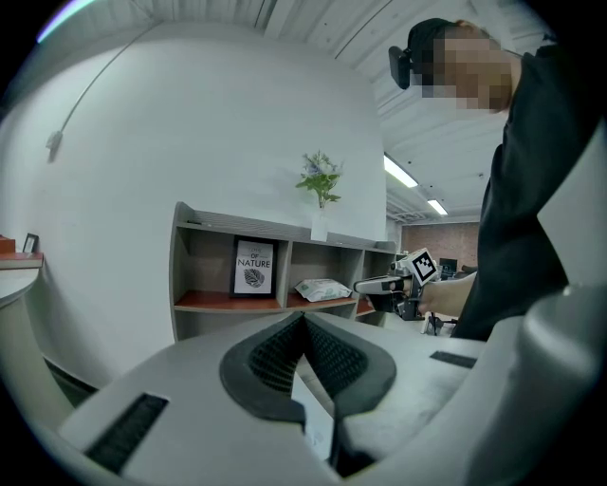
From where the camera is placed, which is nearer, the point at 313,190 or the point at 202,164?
the point at 202,164

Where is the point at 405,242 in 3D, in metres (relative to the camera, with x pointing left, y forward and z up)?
(-3.663, 4.520, 0.028)

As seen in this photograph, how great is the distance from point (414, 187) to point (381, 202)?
296.7 centimetres

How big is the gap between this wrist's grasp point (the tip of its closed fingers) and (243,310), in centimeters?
32.8

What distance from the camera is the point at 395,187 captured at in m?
3.028

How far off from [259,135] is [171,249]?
1.709 feet

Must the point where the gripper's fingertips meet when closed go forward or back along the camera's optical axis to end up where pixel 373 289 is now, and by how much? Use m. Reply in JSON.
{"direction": "forward", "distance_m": 0.180}

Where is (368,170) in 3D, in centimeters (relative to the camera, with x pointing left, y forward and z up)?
(-39.0, 76.4, 43.9)

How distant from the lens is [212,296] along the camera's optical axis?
394 mm

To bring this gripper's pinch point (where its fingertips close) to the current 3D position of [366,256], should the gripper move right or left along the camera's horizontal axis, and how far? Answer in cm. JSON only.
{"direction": "right", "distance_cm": 33.0}

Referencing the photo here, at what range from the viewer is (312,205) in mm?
595

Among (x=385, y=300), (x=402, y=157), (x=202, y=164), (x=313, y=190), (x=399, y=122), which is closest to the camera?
(x=385, y=300)

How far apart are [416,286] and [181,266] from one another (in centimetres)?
59.8

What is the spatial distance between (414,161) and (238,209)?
9.885ft

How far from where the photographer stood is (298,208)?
566mm

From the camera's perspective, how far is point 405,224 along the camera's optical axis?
463.8cm

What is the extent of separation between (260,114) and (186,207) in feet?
1.657

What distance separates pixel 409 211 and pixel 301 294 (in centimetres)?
492.7

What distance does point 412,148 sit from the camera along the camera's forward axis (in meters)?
1.707

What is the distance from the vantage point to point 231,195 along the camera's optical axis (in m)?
0.456

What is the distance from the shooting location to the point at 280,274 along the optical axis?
1.485ft

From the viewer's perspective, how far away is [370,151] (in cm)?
78.4

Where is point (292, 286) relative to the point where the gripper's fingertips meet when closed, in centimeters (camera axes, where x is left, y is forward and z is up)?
(5.1, 44.7, -11.8)

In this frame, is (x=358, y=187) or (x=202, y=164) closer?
(x=202, y=164)

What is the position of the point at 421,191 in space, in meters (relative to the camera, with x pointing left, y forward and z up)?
(-2.874, 2.796, 1.269)

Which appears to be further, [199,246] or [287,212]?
[287,212]

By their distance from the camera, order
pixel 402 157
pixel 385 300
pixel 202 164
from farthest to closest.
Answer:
pixel 402 157
pixel 202 164
pixel 385 300
